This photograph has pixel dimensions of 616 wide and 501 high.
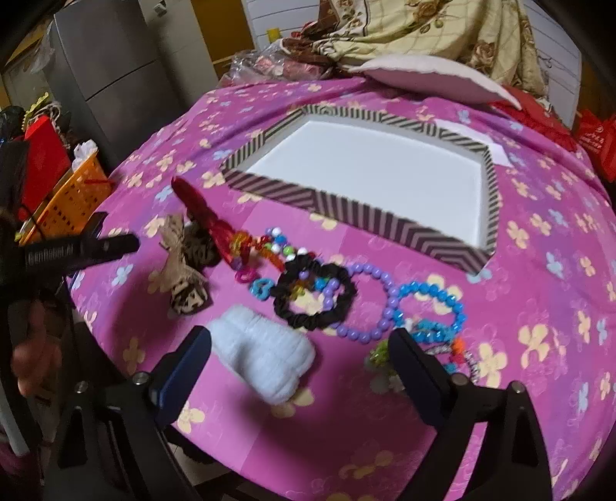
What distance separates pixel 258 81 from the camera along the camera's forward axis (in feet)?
2.312

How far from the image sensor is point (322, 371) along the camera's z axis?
0.164 meters

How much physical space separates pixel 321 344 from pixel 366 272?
0.239 feet

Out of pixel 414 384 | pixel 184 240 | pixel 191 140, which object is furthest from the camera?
pixel 191 140

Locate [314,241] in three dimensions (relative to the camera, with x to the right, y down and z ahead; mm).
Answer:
(17, -22, 233)

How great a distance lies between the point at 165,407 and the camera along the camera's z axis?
61 millimetres

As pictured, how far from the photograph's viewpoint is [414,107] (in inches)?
15.43

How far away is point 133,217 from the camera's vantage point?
338mm

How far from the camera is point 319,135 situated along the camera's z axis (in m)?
0.352

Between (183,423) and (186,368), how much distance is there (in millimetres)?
129

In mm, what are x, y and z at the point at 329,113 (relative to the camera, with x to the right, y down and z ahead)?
(58, -266, 355)

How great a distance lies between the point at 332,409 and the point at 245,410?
0.221 feet

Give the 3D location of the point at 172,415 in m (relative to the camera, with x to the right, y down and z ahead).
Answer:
(-0.046, 0.056, 0.064)

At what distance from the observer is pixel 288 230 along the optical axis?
0.812 ft

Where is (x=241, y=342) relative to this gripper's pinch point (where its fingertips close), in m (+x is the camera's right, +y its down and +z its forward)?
(-0.039, 0.017, 0.023)

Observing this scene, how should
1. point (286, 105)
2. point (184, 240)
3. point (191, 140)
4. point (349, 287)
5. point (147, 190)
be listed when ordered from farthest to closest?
point (191, 140) → point (286, 105) → point (147, 190) → point (184, 240) → point (349, 287)

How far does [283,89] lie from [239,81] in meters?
0.281

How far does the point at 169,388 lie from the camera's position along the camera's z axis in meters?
0.066

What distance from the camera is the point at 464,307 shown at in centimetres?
16.5

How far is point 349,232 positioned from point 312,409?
0.165 metres

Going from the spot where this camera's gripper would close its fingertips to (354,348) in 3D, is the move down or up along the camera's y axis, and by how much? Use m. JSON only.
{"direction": "down", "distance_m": 0.028}

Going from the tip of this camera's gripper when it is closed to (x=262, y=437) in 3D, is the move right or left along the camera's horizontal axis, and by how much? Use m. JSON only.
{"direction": "left", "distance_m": 0.027}

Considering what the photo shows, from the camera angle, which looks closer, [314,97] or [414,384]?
[414,384]

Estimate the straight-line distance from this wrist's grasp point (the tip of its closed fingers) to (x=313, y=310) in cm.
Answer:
6.5

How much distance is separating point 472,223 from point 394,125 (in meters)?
0.207

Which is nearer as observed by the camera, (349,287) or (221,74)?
(349,287)
